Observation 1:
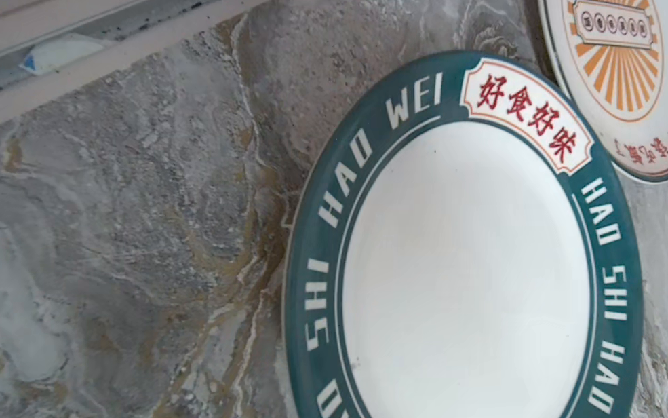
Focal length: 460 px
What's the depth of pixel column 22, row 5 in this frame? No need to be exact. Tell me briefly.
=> Maybe 7 inches.
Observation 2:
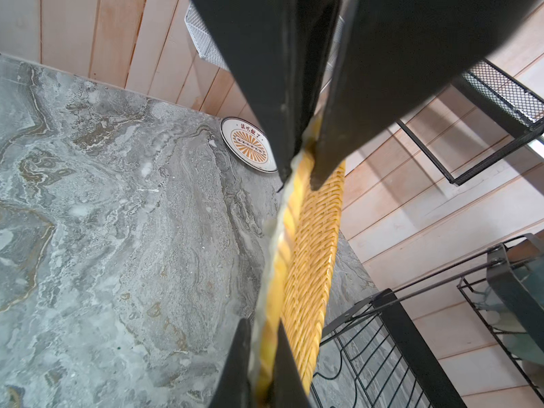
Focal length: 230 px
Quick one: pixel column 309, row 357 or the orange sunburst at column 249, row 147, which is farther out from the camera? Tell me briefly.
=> the orange sunburst at column 249, row 147
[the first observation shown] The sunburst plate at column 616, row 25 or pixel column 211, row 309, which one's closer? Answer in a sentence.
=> Pixel column 211, row 309 is closer.
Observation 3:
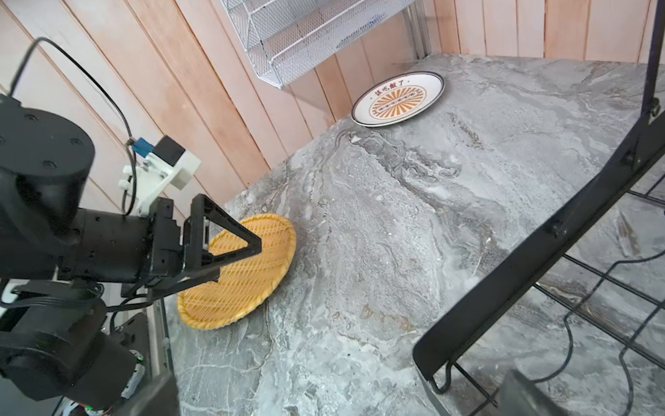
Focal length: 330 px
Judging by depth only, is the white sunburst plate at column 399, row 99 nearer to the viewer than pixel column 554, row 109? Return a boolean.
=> false
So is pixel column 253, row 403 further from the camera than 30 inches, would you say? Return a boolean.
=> false
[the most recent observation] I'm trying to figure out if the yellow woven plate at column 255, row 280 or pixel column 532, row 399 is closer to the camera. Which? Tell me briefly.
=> Closer: pixel column 532, row 399
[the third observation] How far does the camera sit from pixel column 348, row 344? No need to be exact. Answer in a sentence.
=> It's roughly 13 inches from the lens.
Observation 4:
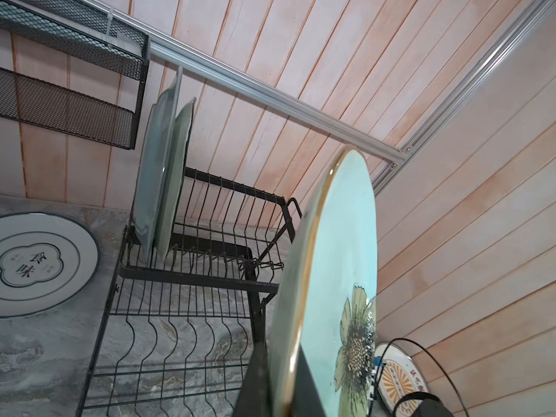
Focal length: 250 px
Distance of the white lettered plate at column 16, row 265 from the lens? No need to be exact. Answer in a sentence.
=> The depth is 17 inches.
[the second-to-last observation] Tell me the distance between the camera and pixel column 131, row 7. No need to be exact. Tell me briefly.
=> About 20 inches.
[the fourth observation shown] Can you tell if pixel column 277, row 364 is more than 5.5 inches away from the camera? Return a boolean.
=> false
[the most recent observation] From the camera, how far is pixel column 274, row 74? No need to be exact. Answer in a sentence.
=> The depth is 21 inches.
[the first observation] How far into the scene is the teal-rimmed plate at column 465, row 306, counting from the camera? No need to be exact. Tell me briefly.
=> Approximately 8 inches.
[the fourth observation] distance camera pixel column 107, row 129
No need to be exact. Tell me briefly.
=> About 20 inches from the camera.
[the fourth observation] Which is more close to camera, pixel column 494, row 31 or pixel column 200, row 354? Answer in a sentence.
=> That would be pixel column 200, row 354.
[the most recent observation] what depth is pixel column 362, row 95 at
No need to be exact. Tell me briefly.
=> 25 inches from the camera.
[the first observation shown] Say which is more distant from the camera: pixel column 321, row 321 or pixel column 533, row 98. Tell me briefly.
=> Pixel column 533, row 98, by depth.
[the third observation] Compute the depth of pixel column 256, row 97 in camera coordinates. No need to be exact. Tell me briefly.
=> 26 inches from the camera.
